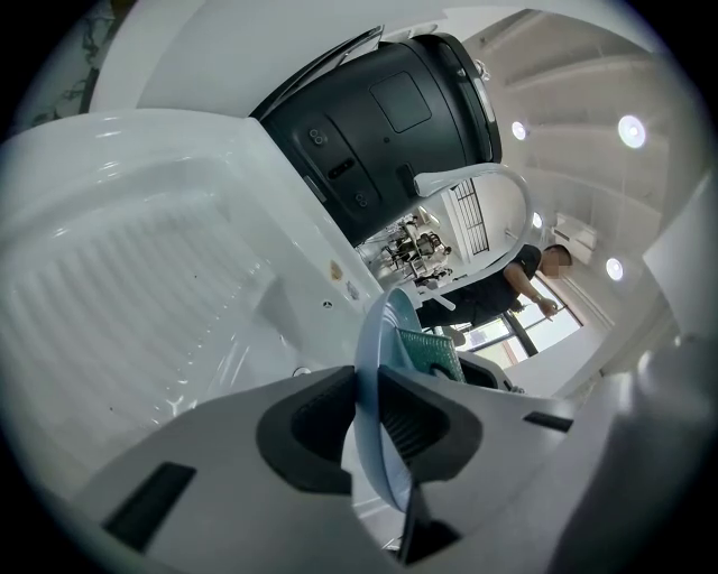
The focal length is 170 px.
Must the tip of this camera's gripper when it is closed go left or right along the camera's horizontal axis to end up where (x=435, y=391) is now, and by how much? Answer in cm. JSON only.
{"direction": "right", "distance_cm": 2.6}

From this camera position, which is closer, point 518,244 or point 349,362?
point 518,244

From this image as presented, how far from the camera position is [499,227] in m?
5.18

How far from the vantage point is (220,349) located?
0.13 metres

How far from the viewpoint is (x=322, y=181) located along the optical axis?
46.1cm

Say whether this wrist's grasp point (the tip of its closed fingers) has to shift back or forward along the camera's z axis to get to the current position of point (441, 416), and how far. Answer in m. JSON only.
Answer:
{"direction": "back", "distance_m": 0.055}

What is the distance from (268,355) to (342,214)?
0.47 meters

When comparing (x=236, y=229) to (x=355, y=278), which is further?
(x=355, y=278)

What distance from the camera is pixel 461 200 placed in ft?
15.93

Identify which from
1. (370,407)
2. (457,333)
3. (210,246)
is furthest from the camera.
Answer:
(457,333)

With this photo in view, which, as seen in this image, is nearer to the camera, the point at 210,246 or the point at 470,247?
the point at 210,246

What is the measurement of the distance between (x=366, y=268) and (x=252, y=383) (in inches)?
12.16

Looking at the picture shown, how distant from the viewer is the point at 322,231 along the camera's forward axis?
0.31 metres

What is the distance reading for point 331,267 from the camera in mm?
302

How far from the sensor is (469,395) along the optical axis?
0.198ft

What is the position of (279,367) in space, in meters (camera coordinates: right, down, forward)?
(-0.156, 0.155, 0.279)

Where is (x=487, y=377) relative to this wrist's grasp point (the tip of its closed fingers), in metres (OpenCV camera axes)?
(0.157, 0.071, 0.069)

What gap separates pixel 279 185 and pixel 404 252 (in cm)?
346.3

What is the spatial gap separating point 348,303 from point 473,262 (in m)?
7.16

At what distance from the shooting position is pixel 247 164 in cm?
18.1

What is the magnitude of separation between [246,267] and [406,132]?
52.1cm

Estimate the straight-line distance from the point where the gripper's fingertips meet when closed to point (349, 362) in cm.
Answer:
30.5

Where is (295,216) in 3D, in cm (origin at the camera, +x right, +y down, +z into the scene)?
(-11.1, -11.0, 25.5)

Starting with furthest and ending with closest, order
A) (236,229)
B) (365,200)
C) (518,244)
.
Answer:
(365,200), (518,244), (236,229)

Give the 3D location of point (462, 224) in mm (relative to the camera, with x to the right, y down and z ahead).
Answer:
(3544, -2134, 5367)

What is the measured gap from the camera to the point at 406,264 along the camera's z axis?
3.68m

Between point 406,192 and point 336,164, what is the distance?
0.785 ft
